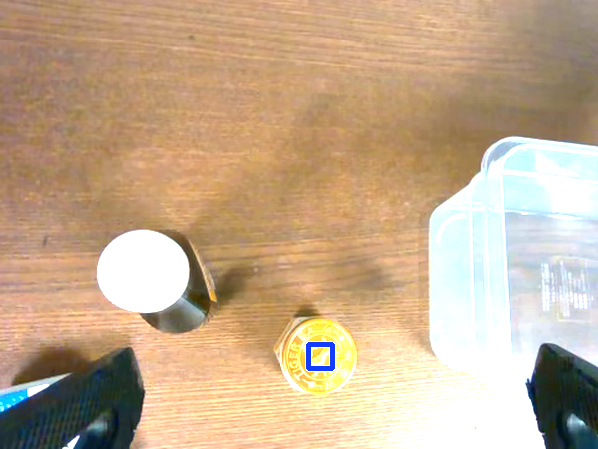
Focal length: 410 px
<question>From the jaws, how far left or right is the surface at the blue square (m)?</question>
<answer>left: 0.009</answer>
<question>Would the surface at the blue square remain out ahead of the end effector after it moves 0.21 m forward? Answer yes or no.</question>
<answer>No</answer>
